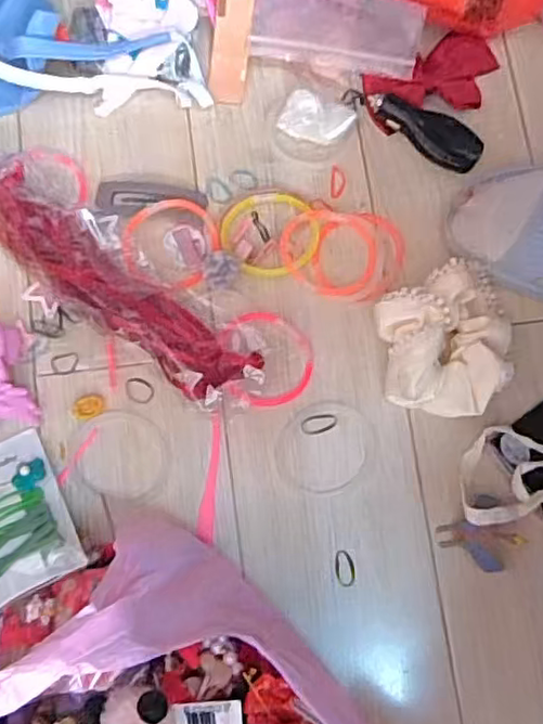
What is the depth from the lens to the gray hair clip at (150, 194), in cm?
50.0
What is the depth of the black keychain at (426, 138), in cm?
51.1
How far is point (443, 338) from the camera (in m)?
0.444
